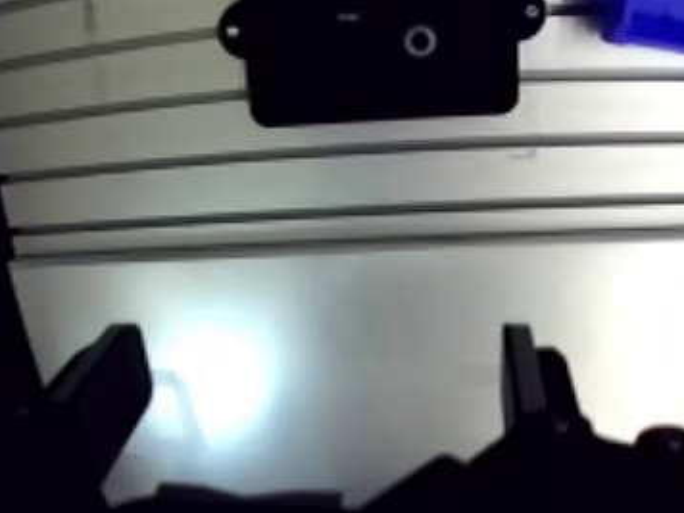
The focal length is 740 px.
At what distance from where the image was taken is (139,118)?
582 mm

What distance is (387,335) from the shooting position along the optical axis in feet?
1.990

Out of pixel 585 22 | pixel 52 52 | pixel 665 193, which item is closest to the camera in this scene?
pixel 585 22

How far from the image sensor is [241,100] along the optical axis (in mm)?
564

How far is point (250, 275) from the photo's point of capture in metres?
0.606

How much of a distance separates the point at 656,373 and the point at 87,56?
0.549 meters

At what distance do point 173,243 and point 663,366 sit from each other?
0.431 metres

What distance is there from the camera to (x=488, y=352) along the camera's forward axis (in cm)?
59.8

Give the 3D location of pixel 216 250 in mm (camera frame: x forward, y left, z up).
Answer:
(609, 105, 5)

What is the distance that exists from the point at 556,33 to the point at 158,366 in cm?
44.1

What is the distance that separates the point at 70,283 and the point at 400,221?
30.4 cm

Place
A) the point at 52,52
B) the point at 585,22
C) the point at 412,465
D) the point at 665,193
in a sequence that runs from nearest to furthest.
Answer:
the point at 585,22
the point at 665,193
the point at 52,52
the point at 412,465

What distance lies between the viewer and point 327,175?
1.892 feet

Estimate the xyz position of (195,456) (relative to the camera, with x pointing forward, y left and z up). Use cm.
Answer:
(68.7, 14.5, -19.1)

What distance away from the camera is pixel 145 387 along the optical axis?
6.92 inches

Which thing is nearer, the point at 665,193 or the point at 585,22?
the point at 585,22

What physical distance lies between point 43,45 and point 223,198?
0.681 ft

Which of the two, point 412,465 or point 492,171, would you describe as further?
point 412,465

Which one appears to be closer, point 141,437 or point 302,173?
point 302,173

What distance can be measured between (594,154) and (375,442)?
31.1 centimetres

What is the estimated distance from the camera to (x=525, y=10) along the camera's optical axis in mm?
496

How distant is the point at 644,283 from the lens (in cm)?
55.9

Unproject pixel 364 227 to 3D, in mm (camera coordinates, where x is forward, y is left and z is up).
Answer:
(588, -18, 23)
